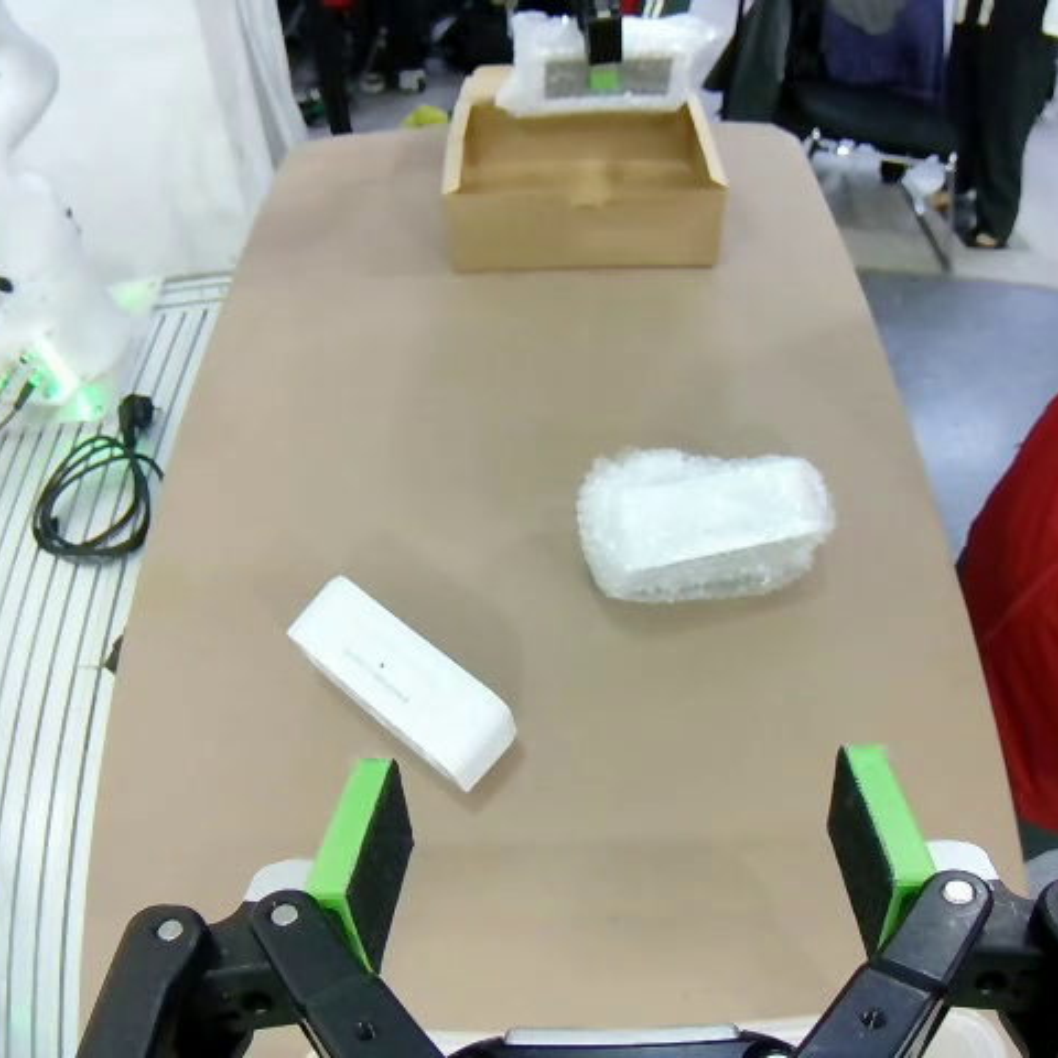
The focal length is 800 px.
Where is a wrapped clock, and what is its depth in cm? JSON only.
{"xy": [702, 527], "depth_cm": 46.3}
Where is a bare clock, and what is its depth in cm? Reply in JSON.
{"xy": [400, 679], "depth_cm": 41.7}
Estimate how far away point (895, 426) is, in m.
0.61
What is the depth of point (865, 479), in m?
0.59
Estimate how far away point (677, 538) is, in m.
0.46
